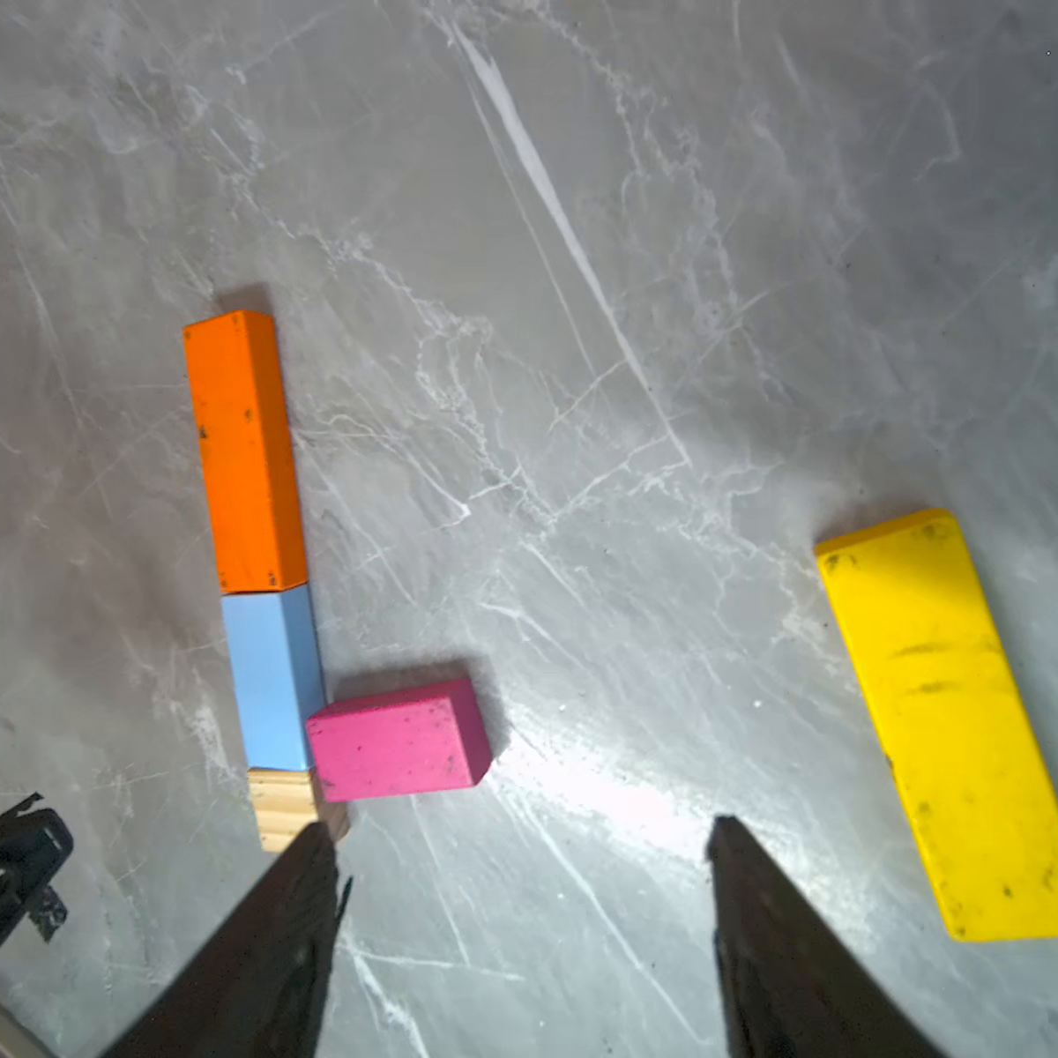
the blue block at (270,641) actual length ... 2.4 inches
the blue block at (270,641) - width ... 1.3 inches
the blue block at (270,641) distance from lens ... 8.2 inches
